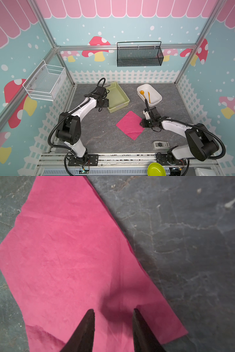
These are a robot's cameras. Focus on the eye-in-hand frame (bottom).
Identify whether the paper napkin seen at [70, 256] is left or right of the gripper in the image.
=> Left.
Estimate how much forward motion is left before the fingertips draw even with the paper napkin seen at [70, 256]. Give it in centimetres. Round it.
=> Roughly 4 centimetres.
